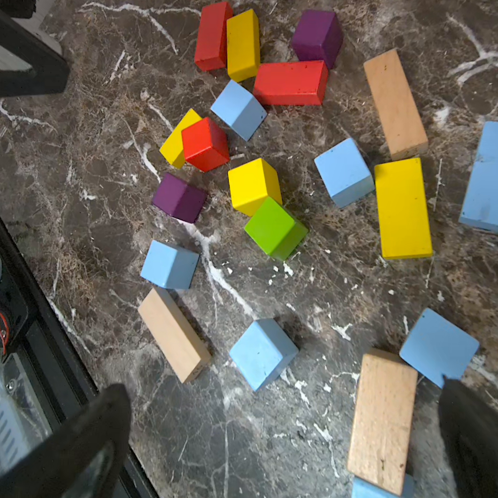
**Question:** Would a 40 mm advance of the TCP along its approach vector fall short of the blue cube?
**Answer:** yes

**Question:** Would a 100 mm advance of the TCP along its approach vector fall short of the tan brick?
**Answer:** no

**Question:** What vertical correction in the tool frame aligns the tool tip with the tan brick (mm)? Leave out the unit. Count up as positive.
**Answer:** -82

